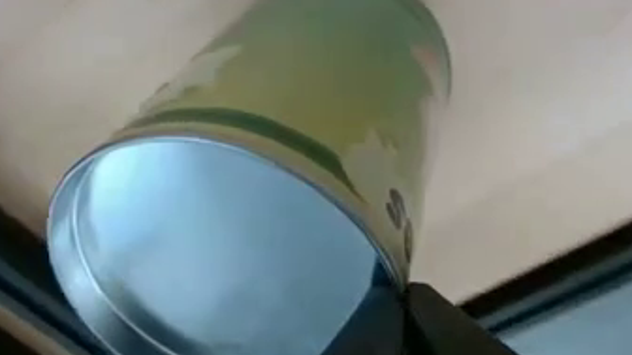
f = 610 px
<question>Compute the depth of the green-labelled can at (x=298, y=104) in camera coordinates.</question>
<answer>Around 10.5 cm.</answer>
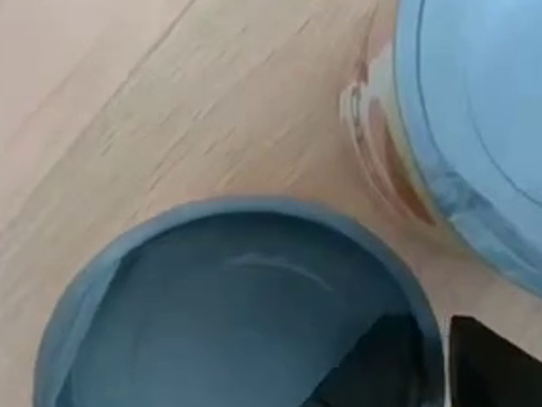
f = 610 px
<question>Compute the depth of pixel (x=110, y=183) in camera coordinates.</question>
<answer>Around 13.0 cm.</answer>
